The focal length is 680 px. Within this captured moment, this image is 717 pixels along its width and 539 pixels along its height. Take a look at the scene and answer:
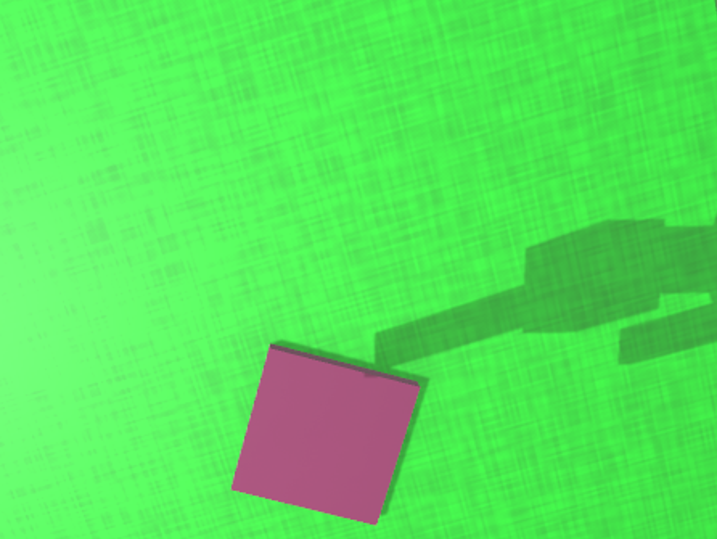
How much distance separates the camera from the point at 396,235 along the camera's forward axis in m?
0.223

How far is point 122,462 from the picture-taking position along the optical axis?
22.8 cm

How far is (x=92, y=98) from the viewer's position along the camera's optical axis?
20.7 cm

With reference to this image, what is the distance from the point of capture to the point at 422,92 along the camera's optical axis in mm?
216

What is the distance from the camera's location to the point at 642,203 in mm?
229

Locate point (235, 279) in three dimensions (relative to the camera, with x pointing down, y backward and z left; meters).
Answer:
(0.003, -0.221, 0.041)

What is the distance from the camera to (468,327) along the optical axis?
0.231m

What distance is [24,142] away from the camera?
20.7 cm

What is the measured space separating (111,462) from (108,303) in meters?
0.056

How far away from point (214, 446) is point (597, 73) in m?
0.174

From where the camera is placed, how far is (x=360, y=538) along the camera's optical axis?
0.240m

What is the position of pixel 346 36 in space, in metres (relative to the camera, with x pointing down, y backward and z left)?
(-0.072, -0.211, 0.004)
